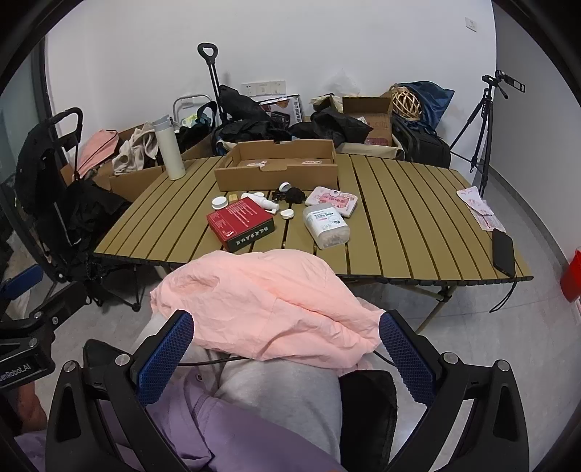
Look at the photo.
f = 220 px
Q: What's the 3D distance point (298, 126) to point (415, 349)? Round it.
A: 1.06 m
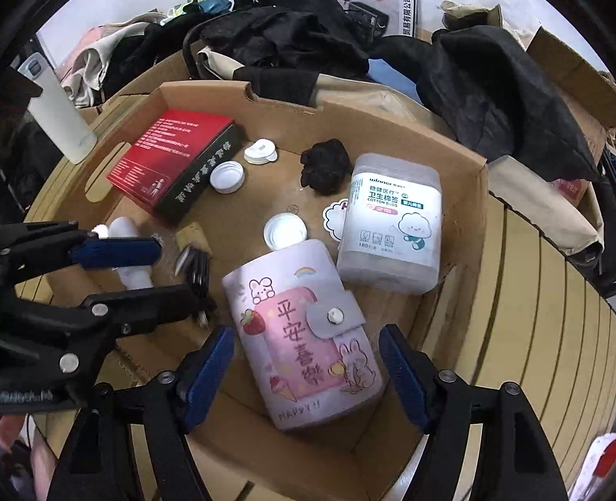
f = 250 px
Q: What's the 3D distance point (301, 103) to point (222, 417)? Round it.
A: 0.34 m
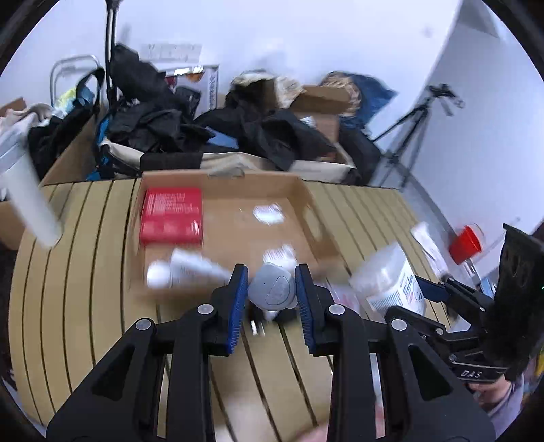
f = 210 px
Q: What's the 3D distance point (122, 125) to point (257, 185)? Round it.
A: 0.39 m
